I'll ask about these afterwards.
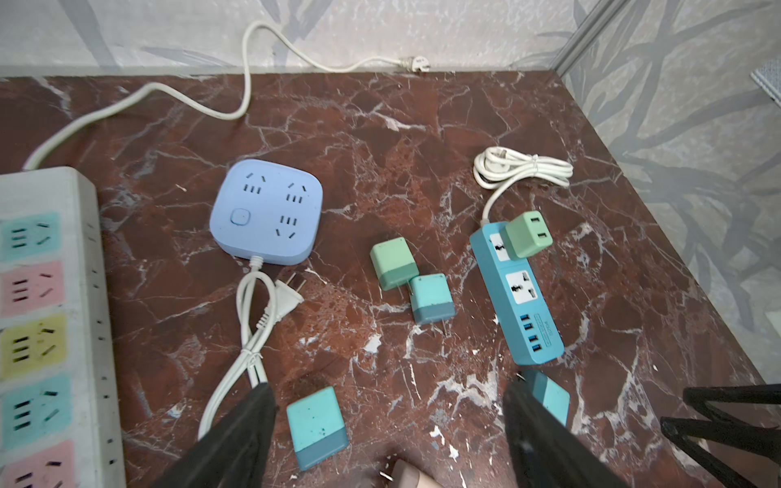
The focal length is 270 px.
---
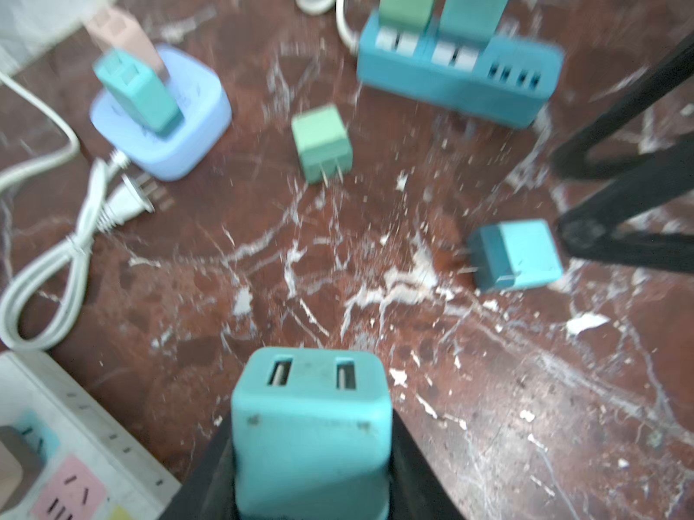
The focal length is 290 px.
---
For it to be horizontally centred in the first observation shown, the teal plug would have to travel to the left.
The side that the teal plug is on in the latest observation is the left.
